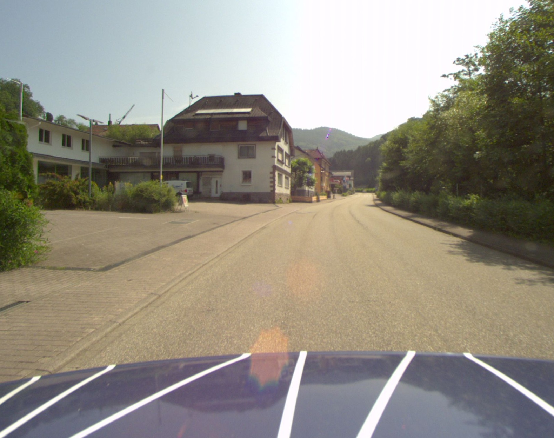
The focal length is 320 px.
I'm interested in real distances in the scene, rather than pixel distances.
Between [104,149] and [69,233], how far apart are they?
27.8 m

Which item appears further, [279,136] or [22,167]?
[279,136]

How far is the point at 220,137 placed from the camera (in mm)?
33332

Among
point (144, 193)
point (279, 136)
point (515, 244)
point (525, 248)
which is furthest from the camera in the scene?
point (279, 136)

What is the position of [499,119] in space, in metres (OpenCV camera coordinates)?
(8.39, -3.74, 11.03)

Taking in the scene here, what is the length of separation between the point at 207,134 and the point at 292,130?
36.4ft

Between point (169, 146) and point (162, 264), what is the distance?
30131 mm

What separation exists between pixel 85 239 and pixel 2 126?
13.3ft

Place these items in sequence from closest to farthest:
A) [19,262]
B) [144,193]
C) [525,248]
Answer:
[19,262]
[525,248]
[144,193]

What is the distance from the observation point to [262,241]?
1079 centimetres

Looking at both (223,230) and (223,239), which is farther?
(223,230)

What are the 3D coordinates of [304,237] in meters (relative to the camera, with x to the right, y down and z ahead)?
(1.04, 0.61, 11.36)

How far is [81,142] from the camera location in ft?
105

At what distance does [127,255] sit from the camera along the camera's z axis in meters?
8.20

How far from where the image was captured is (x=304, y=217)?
19.5 meters

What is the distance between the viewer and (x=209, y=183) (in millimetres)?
34188

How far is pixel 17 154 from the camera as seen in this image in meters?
6.93

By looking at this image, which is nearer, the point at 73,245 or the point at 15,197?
the point at 15,197

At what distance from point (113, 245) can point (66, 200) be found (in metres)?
11.5

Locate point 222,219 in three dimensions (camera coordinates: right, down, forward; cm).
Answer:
(-272, -5, 1691)

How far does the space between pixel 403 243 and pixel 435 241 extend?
1188 mm

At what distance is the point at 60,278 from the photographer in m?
6.28

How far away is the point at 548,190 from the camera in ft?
38.7
